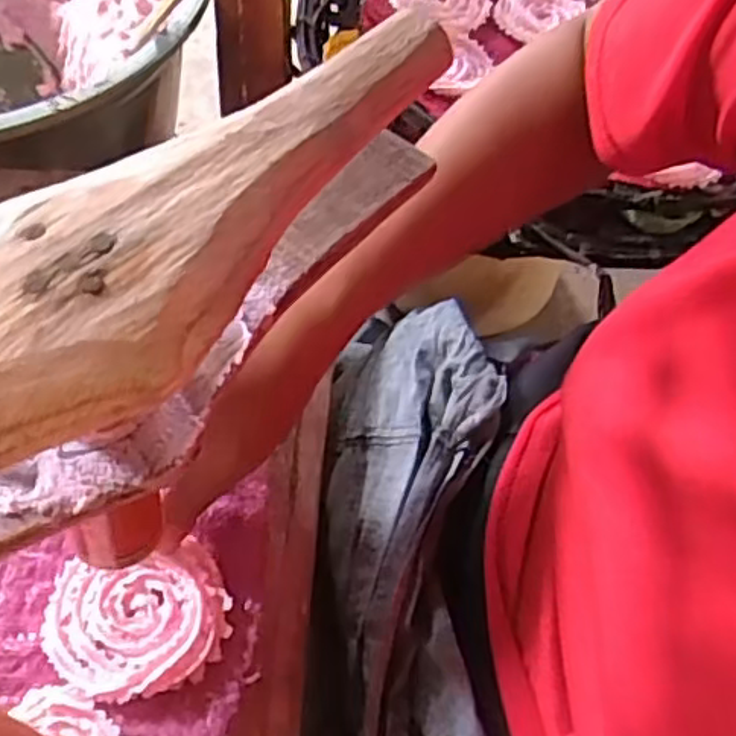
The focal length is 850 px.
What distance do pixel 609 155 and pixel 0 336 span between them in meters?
0.301

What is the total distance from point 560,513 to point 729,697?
139 millimetres

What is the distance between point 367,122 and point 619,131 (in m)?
0.169

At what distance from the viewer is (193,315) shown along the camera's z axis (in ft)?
0.664

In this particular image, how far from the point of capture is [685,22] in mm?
326

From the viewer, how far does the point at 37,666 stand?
373 millimetres

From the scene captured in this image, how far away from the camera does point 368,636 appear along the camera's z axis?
0.439m

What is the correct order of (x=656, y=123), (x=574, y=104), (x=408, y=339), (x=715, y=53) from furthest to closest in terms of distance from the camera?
(x=408, y=339)
(x=574, y=104)
(x=656, y=123)
(x=715, y=53)

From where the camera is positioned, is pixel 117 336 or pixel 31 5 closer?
pixel 117 336

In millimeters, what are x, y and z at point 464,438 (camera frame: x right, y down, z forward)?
(52, 38, 471)

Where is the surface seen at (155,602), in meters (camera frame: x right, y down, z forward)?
(-0.096, 0.106, 0.389)

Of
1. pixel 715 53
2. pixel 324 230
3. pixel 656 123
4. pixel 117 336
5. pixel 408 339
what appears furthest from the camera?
pixel 408 339

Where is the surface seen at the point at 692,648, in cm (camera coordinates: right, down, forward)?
(10.8, 9.3, 29.8)

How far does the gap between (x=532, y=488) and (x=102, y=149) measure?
1.556ft

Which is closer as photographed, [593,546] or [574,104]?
[593,546]

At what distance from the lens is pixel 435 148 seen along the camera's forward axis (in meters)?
0.400

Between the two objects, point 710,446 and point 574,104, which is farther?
point 574,104

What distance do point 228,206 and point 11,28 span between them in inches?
30.22

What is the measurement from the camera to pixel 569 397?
391 millimetres

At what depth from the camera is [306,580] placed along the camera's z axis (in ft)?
1.471

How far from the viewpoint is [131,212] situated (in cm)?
20.7

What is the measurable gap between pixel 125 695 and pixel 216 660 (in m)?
0.040

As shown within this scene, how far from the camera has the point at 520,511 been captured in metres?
0.443
